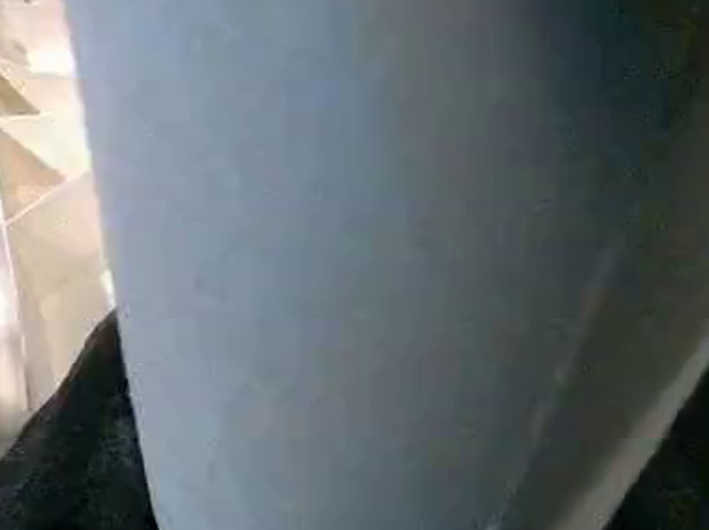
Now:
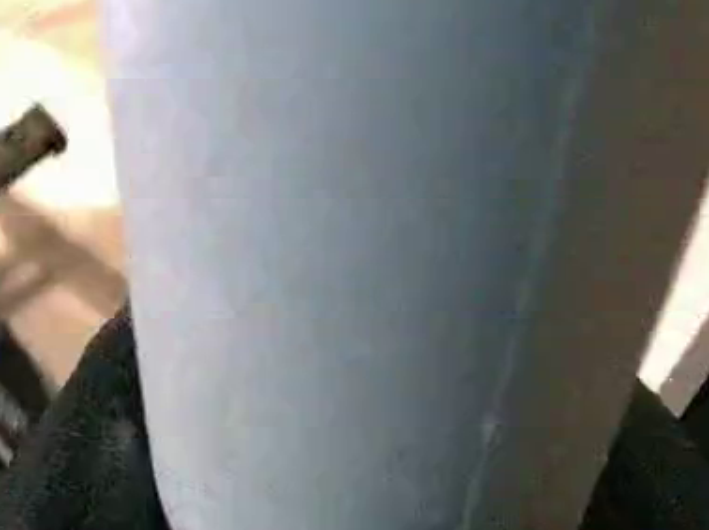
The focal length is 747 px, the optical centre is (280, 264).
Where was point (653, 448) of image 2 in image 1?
on the gripper
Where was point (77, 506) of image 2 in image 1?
on the gripper
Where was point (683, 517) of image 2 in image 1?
on the gripper
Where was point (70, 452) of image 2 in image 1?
on the gripper
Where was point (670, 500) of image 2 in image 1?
on the gripper
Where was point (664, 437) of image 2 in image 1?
on the gripper
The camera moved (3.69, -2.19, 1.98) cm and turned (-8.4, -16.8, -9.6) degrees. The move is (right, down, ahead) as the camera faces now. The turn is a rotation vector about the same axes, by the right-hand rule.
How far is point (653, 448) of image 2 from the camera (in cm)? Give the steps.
In image 1: it moves with the camera, so can't triangulate
Depth ≈ 7.5 cm
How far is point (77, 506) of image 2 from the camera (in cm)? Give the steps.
In image 1: it moves with the camera, so can't triangulate
Depth ≈ 6.6 cm
